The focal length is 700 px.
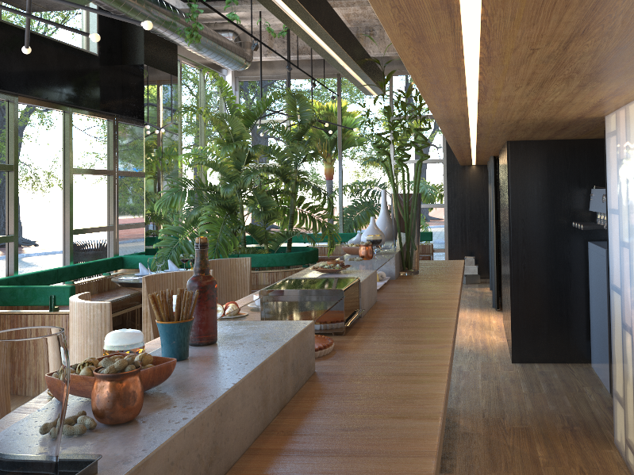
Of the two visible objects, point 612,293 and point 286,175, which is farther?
point 286,175

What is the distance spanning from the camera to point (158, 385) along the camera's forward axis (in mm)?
1511

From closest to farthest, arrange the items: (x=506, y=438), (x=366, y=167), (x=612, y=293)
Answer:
(x=612, y=293) → (x=506, y=438) → (x=366, y=167)

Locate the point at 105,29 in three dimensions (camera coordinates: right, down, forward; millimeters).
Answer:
(-2587, -2555, 8836)

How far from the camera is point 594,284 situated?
18.9ft

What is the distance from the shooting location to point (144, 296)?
14.1 ft

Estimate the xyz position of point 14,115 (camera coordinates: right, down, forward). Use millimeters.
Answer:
(-2992, -1235, 7392)

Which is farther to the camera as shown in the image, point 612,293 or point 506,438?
point 506,438

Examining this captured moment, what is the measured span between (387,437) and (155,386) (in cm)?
50

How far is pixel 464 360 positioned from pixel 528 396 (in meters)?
1.25

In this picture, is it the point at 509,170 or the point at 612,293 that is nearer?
the point at 612,293

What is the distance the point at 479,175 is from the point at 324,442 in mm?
11170

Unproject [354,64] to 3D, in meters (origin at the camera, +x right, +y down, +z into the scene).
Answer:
(0.21, -0.98, 3.95)

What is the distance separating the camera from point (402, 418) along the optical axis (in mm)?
1691

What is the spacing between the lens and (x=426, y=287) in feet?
12.8

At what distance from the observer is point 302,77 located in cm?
1301

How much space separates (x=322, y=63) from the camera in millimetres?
12877

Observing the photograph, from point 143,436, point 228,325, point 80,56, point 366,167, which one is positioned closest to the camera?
point 143,436

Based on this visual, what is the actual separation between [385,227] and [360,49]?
116 centimetres

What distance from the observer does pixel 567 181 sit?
614 centimetres

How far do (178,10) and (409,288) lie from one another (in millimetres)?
5993

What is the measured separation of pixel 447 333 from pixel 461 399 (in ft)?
9.67

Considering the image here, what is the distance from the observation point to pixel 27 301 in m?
6.38
